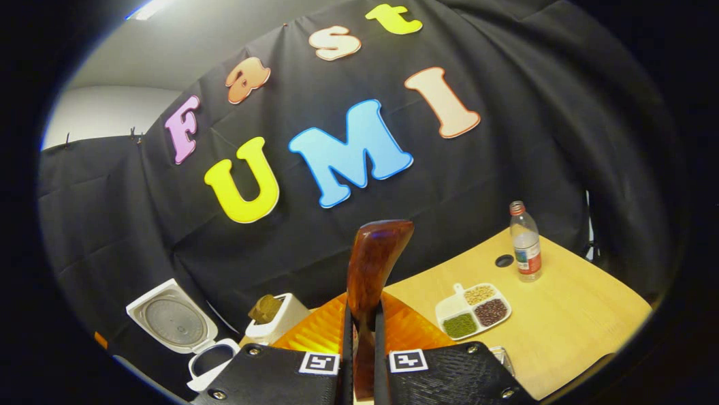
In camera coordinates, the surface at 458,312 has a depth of 402 millimeters.
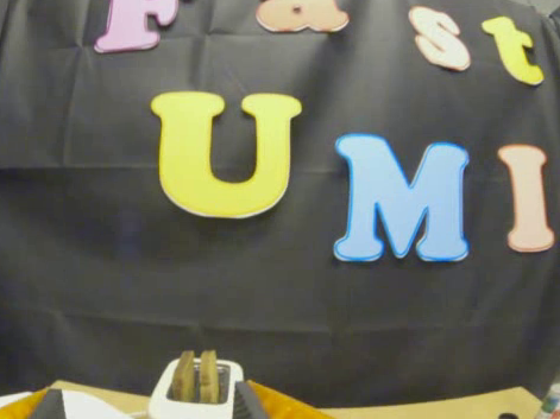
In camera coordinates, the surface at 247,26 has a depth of 903 millimeters.
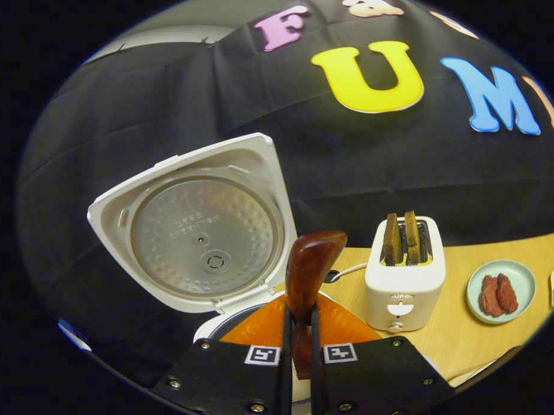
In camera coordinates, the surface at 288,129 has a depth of 568 millimeters.
